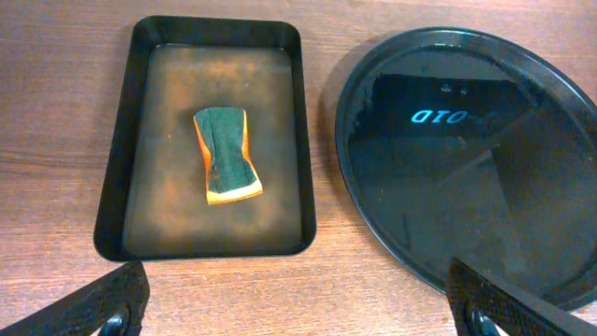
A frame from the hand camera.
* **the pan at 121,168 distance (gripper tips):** 26.2cm.
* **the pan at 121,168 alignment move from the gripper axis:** 17.1cm left / 5.6cm down.
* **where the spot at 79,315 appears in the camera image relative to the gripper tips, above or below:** Below.
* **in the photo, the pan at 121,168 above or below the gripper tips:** Above.
